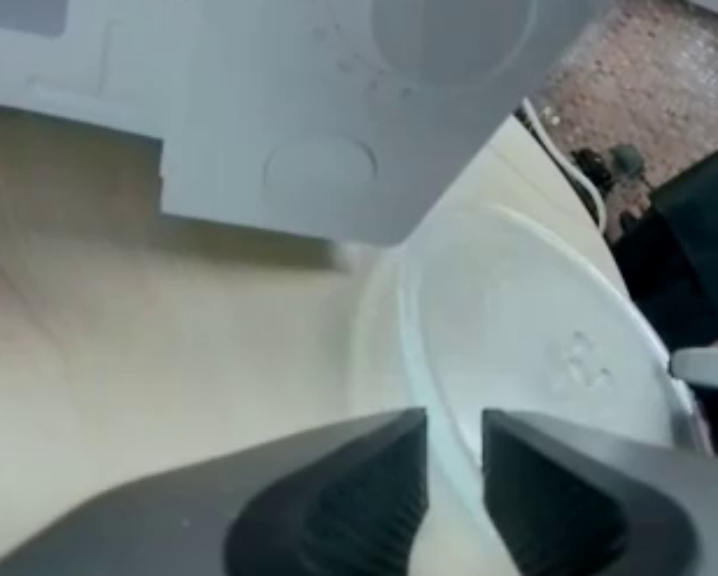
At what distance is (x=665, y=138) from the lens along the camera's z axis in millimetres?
2043

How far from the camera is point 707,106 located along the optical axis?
66.24 inches

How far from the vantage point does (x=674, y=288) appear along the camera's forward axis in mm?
529

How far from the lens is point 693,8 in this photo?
1637 mm

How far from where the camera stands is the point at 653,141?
84.35 inches

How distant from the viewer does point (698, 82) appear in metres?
1.726

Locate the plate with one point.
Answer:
[525,339]
